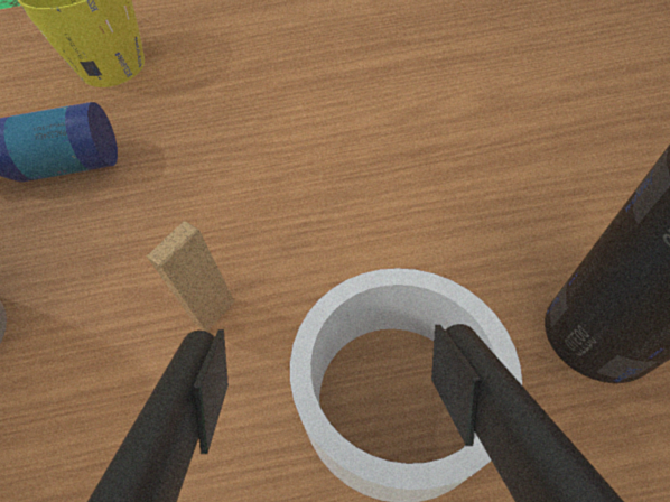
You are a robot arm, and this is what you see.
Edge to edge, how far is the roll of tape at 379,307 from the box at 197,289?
About 6 centimetres

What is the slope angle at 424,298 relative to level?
About 90 deg

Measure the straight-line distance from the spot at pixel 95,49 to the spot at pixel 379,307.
About 30 centimetres

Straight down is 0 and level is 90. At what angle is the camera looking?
About 34 deg

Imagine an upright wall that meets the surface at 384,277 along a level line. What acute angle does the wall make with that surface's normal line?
About 0 deg

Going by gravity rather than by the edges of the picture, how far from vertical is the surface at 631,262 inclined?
About 0 deg

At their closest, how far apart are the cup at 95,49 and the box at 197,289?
About 23 centimetres

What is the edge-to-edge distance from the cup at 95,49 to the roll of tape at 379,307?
About 28 centimetres

